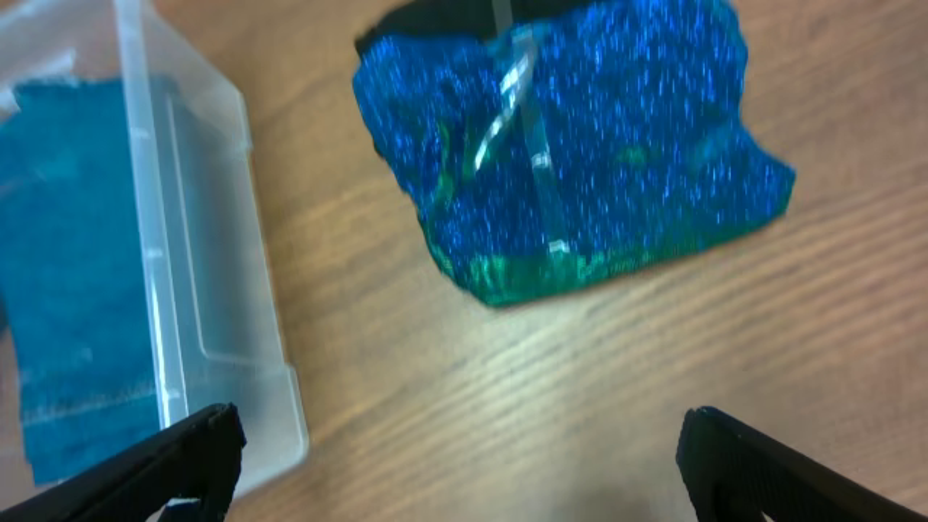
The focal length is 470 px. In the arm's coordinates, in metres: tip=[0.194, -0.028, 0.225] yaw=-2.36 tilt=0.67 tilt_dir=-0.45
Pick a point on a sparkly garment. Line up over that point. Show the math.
Sparkly garment: at (582, 166)
Spot straight below the gripper: (550, 379)
Gap right in the picture ~ 0.027 m
Gap up in the picture ~ 0.125 m
Picture right, in the arm's axes = (cos(yaw), sin(yaw)) = (cos(-2.36), sin(-2.36)) = (-0.710, -0.704)
Picture up, in the arm's axes = (-sin(yaw), cos(yaw)) = (0.704, -0.710)
Move = gap right * picture right + gap up * picture up = 0.027 * (-0.710, -0.704) + 0.125 * (0.704, -0.710) = (0.069, -0.108) m
Goal = tip + move = (0.194, -0.028) + (0.069, -0.108) = (0.263, -0.136) m
Length of the move = sqrt(0.069**2 + (-0.108)**2) = 0.128 m
Lined up to begin with (within 0.02 m)? 0.128 >= 0.02, so no
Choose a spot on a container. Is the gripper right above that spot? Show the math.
Container: at (131, 370)
Spot straight below the gripper: (550, 379)
Gap right in the picture ~ -0.296 m
Gap up in the picture ~ 0.002 m
Picture right, in the arm's axes = (cos(yaw), sin(yaw)) = (cos(-2.36), sin(-2.36)) = (-0.710, -0.704)
Picture up, in the arm's axes = (-sin(yaw), cos(yaw)) = (0.704, -0.710)
Move = gap right * picture right + gap up * picture up = -0.296 * (-0.710, -0.704) + 0.002 * (0.704, -0.710) = (0.212, 0.207) m
Goal = tip + move = (0.194, -0.028) + (0.212, 0.207) = (0.406, 0.179) m
Length of the move = sqrt(0.212**2 + 0.207**2) = 0.296 m
Lined up (within 0.02 m)? 0.296 >= 0.02, so no
